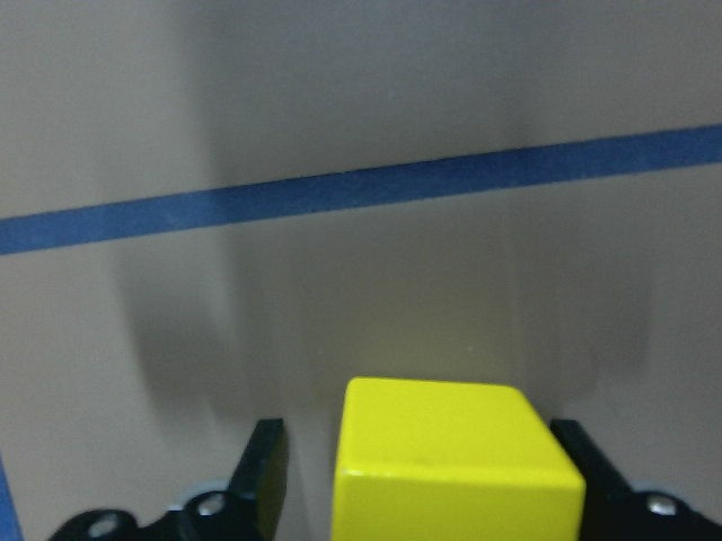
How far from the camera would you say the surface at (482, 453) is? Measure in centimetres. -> Approximately 11.1 cm.
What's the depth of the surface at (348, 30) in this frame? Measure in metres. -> Approximately 0.133 m.
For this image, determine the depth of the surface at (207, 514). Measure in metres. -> Approximately 0.103 m.
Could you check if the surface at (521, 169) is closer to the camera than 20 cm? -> Yes.
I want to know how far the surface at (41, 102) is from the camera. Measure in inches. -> Approximately 5.4 in.
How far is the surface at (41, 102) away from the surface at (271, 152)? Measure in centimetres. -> Approximately 6.1 cm.
